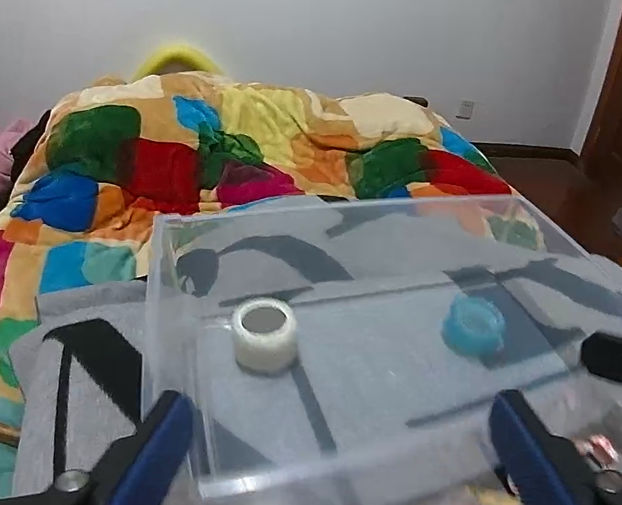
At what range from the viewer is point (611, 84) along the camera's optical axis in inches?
66.54

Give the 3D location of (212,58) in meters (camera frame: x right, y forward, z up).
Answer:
(-0.392, 1.461, 0.756)

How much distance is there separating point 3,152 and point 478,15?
6.059 feet

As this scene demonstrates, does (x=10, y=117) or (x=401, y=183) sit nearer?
(x=401, y=183)

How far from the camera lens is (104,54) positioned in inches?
51.72

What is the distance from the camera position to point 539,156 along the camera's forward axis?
6.972 feet

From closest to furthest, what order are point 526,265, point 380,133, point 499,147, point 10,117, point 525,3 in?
point 526,265
point 380,133
point 10,117
point 525,3
point 499,147

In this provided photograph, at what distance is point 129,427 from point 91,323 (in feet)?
0.302

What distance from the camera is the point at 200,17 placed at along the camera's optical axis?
134.0 cm

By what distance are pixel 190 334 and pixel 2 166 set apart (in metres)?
0.740

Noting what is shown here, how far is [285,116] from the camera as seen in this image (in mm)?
776

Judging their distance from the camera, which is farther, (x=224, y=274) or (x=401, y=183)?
(x=401, y=183)

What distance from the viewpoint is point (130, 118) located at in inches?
23.31

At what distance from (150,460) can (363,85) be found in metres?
1.810

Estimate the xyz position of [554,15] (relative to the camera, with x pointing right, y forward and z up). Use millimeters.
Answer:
(1186, 1570, 1229)

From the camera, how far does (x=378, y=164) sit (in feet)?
2.374

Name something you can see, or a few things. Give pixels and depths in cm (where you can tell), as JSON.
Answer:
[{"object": "clear plastic box", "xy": [181, 287]}, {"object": "white tape roll", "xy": [265, 334], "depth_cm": 23.4}, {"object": "multicoloured quilt", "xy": [235, 152], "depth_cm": 71.3}, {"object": "blue tape roll", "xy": [474, 325], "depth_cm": 24.6}]

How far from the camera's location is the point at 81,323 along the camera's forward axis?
25.3 centimetres
